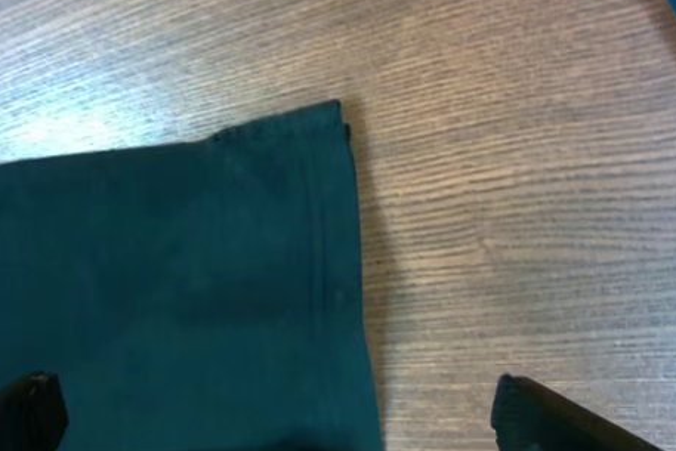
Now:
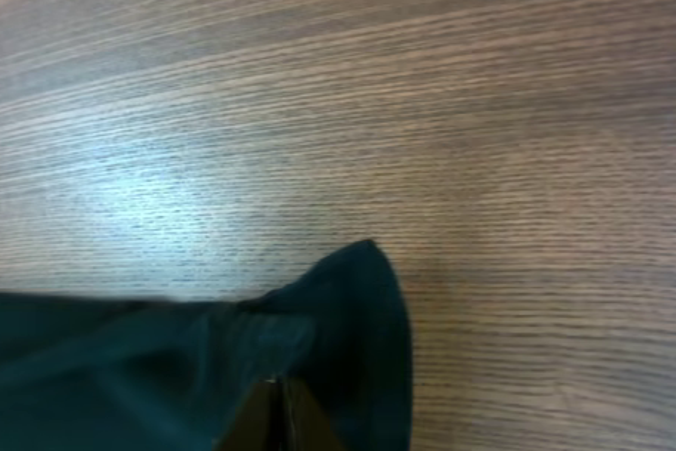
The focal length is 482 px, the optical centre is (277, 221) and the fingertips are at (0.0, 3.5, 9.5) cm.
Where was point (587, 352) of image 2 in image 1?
[502, 202]
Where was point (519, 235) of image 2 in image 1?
[424, 100]
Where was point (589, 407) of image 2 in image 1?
[510, 255]
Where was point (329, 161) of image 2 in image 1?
[230, 62]
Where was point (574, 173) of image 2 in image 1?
[466, 26]
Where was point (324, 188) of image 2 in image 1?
[230, 90]
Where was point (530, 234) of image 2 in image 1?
[434, 97]
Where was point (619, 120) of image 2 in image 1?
out of view
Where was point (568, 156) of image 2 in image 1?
[459, 9]
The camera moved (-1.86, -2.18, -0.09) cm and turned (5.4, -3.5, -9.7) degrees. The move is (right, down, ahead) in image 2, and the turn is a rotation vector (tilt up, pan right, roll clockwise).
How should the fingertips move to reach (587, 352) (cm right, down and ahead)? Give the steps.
In image 1: (502, 202)
Lens distortion: small
Corrected for the turn = (502, 202) rotated by (-5.4, 3.5, 9.7) degrees = (536, 290)
Parallax in y = 290 - 352 = -62 px
Pixels from centre = 290 - 221 = 69 px
Depth = (focal length × move down - pixels from centre × move ahead) / parallax = (482 × (-2.18) - 69 × (-0.09)) / (-62) = (-1050.76 - (-6.21)) / (-62) = -1044.55 / (-62) = 16.8 cm
Right of the camera ≈ 11.0 cm
Down from the camera ≈ 4.6 cm
Offset = (right, down, depth) - fingertips = (11.0, 4.6, 16.8) - (0.0, 3.5, 9.5) = (11.0, 1.1, 7.3) cm
Between the fingers? no
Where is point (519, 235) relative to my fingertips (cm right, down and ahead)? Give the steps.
In image 1: (424, 100)
Lens distortion: small
Corrected for the turn = (424, 100) rotated by (-5.4, 3.5, 9.7) degrees = (469, 174)
Parallax in y = 174 - 235 = -61 px
Pixels from centre = 174 - 221 = -47 px
Depth = (focal length × move down - pixels from centre × move ahead) / parallax = (482 × (-2.18) - (-47) × (-0.09)) / (-61) = (-1050.76 - 4.23) / (-61) = -1054.99 / (-61) = 17.3 cm
Right of the camera = (x - centre x) × depth / focal length = (519 - 277) × 17.3 / 482 = 8.7 cm
Down from the camera = (y - centre y) × depth / focal length = (235 - 221) × 17.3 / 482 = 0.5 cm
Offset = (right, down, depth) - fingertips = (8.7, 0.5, 17.3) - (0.0, 3.5, 9.5) = (8.7, -3.0, 7.8) cm
Between the fingers? no
